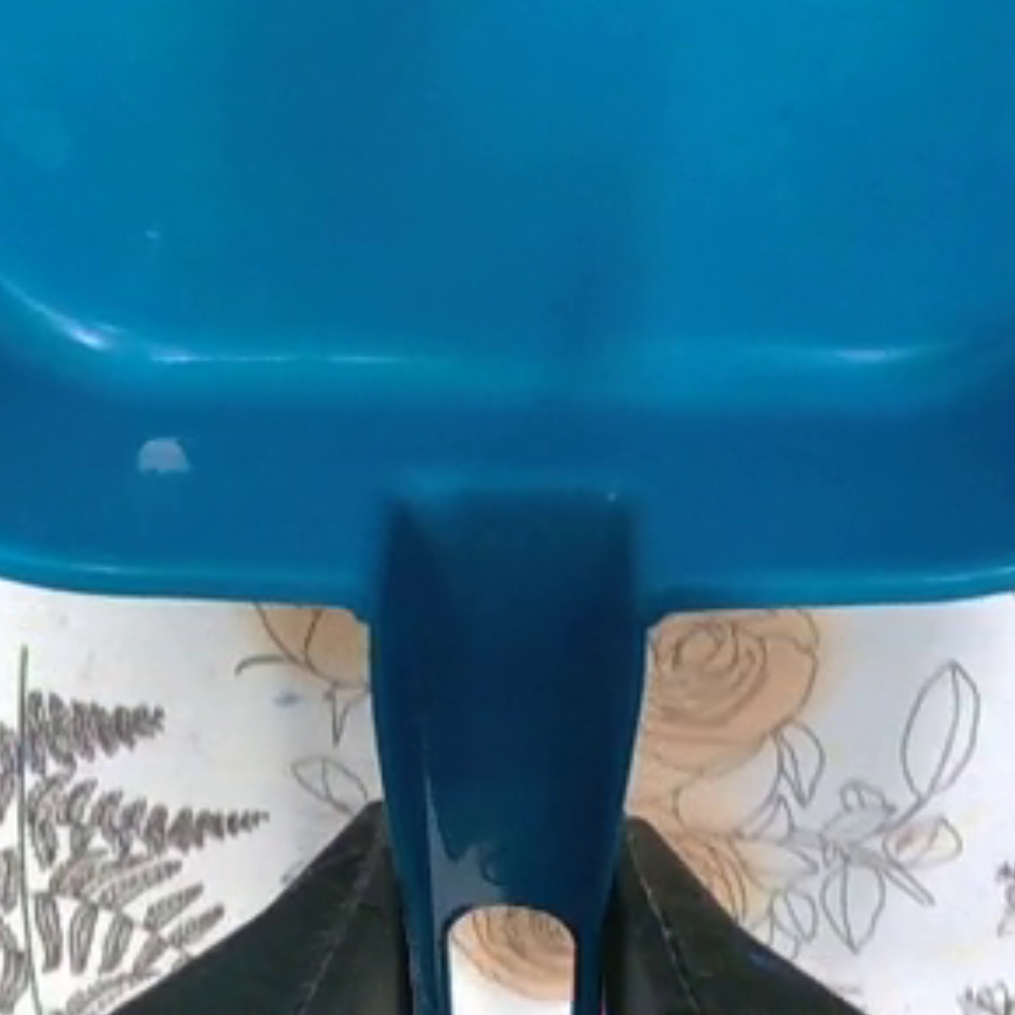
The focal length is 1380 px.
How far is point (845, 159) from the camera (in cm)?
10.7
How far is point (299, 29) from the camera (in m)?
0.102
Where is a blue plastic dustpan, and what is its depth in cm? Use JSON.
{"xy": [505, 243], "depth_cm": 11.0}
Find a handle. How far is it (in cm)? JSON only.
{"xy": [505, 628], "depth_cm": 10.4}
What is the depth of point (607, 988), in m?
0.127
